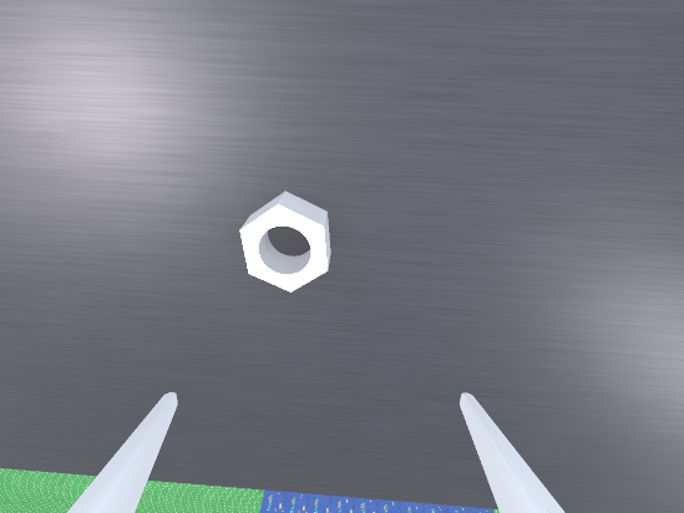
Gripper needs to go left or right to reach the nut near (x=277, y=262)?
left
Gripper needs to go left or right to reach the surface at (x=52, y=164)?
left
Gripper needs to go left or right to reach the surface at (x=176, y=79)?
left
